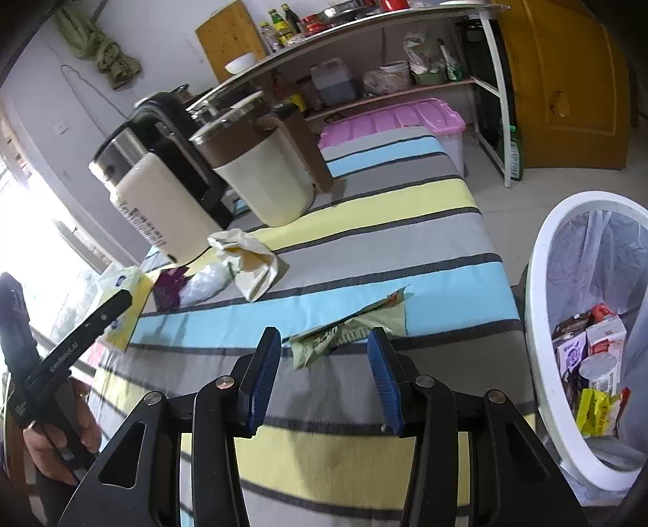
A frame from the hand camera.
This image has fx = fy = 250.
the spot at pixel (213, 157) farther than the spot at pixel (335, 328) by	6 centimetres.
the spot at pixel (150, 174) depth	24 centimetres.
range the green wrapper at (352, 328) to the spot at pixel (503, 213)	90 centimetres.
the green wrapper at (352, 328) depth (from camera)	15 centimetres.
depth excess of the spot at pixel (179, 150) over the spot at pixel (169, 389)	6 centimetres.
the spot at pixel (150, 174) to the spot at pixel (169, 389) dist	25 centimetres.
